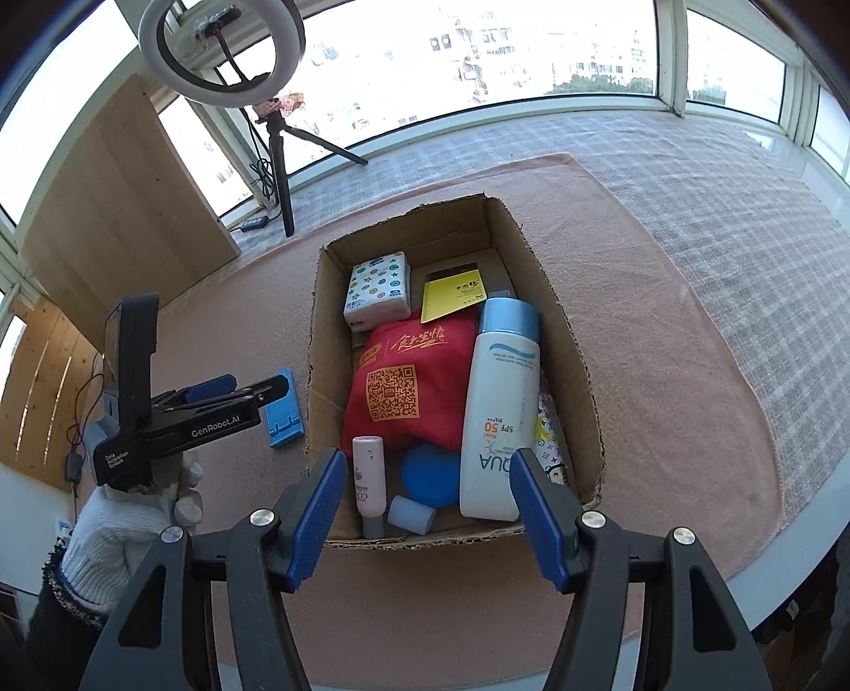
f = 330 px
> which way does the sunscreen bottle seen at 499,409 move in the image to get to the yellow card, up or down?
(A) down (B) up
(B)
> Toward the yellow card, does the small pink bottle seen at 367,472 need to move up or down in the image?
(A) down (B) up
(B)
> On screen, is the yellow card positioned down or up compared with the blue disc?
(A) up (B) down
(A)
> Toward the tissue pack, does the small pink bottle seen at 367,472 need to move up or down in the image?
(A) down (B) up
(B)
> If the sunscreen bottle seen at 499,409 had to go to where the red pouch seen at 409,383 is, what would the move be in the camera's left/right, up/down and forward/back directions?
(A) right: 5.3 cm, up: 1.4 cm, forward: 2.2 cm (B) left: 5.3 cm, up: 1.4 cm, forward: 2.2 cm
(B)
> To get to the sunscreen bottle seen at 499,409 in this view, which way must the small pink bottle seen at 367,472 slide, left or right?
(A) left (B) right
(B)
